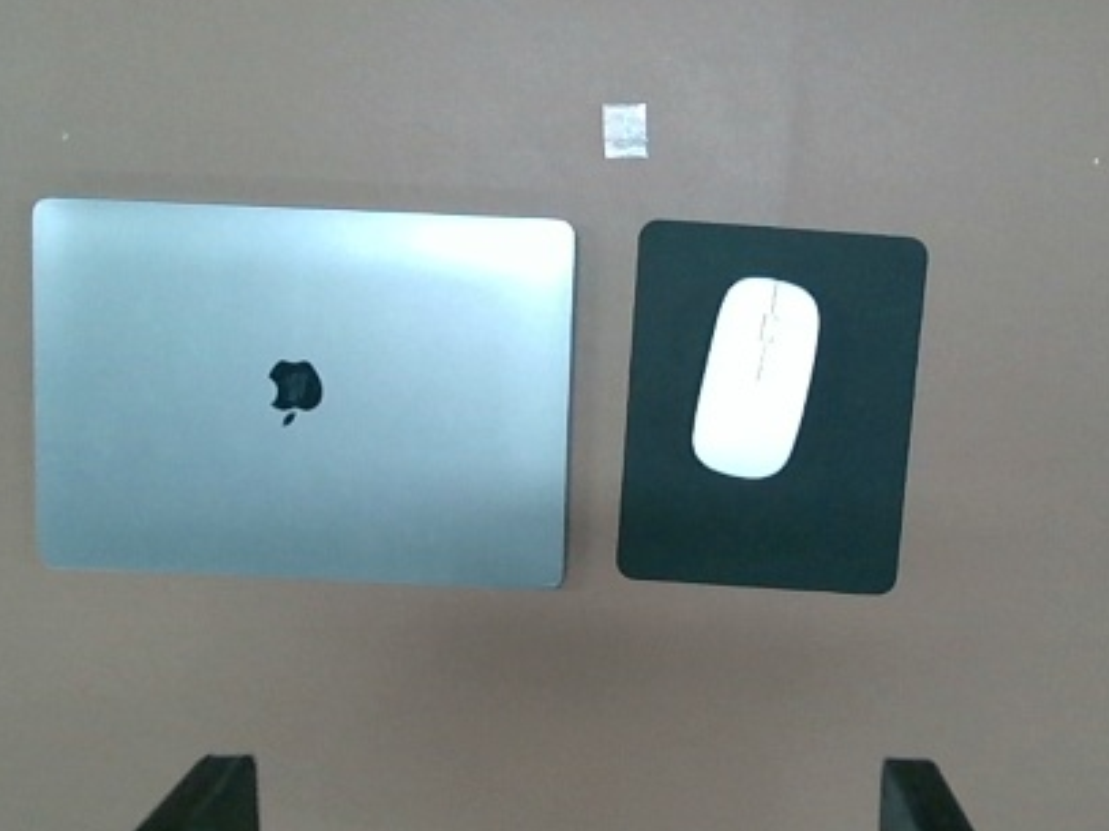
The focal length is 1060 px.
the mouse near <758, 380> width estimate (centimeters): 5.9
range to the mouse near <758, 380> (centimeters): 60.6
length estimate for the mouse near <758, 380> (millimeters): 112
